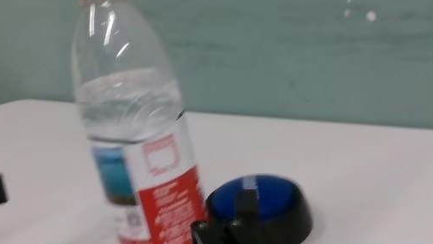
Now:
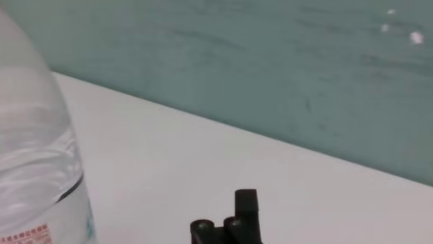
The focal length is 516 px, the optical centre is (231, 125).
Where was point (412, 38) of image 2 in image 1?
[367, 17]
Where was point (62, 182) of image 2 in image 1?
[177, 107]
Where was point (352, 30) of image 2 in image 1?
[322, 19]
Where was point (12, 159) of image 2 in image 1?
[150, 91]
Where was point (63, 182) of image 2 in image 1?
[177, 107]
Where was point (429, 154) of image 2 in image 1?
[394, 103]
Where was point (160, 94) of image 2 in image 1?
hidden
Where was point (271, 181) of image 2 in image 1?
[278, 145]
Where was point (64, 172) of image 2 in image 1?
[177, 101]
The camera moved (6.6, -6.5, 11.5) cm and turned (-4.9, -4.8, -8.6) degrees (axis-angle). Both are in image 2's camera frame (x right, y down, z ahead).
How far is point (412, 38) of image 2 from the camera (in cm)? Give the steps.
In image 1: (367, 17)
Lens distortion: small
Without the rotation = (367, 17) rotated by (4.9, 4.8, 8.6) degrees = (437, -7)
Parallax in y = -7 - 38 = -45 px
Pixels from centre = -7 - 125 = -132 px
Depth = (focal length * move down - pixels from centre * move ahead) / parallax = (516 * (-6.5) - (-132) * 11.5) / (-45) = (-3354 - (-1518)) / (-45) = -1836 / (-45) = 40.8 cm
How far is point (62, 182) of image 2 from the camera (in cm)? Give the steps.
In image 1: (177, 107)
Lens distortion: small
Without the rotation = (177, 107) rotated by (4.9, 4.8, 8.6) degrees = (227, 58)
Parallax in x = 227 - 62 = 165 px
Pixels from centre = 227 - 231 = -4 px
Depth = (focal length * move right - pixels from centre * move ahead) / parallax = (516 * 6.6 - (-4) * 11.5) / 165 = (3405.6 - (-46)) / 165 = 3451.6 / 165 = 20.9 cm
